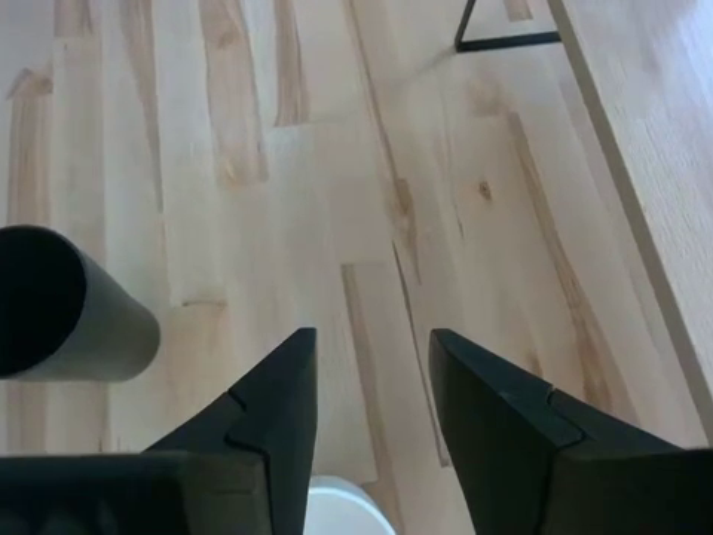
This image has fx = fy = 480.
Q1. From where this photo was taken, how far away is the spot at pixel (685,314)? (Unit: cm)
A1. ~22.1 centimeters.

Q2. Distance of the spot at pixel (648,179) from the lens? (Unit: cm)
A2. ~24.1 centimeters.

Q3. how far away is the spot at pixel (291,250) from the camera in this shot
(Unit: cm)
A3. ~37.9 centimeters.

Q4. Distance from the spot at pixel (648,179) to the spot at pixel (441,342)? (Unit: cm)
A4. ~19.7 centimeters.

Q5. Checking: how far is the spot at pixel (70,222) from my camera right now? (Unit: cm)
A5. ~37.8 centimeters.

